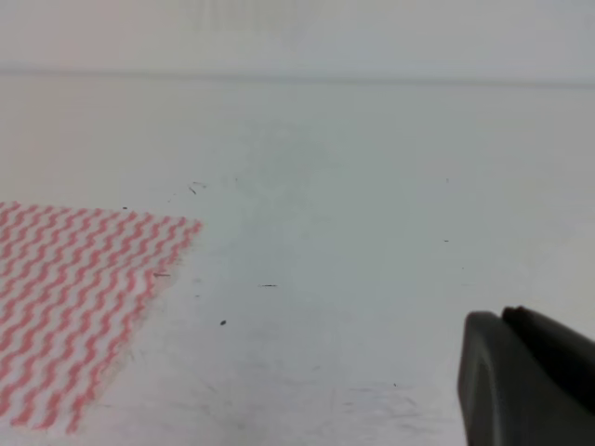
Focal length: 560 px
- Can you tell me whether the towel at (80, 298) or the spot at (342, 193) is closer to the camera? Format: JSON
- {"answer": "towel at (80, 298)"}
- Can you tell me whether the spot at (565, 245) or the spot at (82, 412) is closer to the camera? Format: JSON
- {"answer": "spot at (82, 412)"}
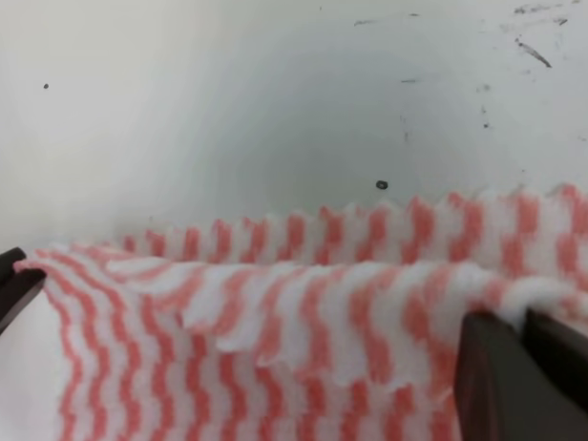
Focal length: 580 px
- Can you tell me whether the spot at (12, 159) or the spot at (567, 233) is closer to the camera? Format: JSON
- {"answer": "spot at (567, 233)"}
- Can you tell me whether the spot at (40, 17) or the spot at (515, 5) is closer to the camera? Format: JSON
- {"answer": "spot at (515, 5)"}
